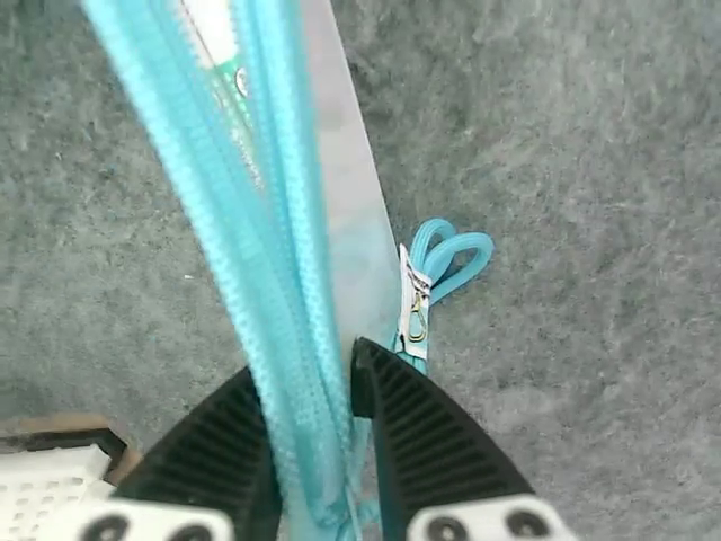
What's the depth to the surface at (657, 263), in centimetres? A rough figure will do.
about 22 centimetres

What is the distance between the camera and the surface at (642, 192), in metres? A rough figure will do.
about 0.21 metres

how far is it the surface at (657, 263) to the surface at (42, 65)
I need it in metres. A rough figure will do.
about 0.25 metres

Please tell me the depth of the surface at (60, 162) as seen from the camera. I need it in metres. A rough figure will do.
about 0.18 metres

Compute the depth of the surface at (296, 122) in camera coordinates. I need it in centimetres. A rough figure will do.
about 11 centimetres

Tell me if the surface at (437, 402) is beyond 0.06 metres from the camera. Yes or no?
yes

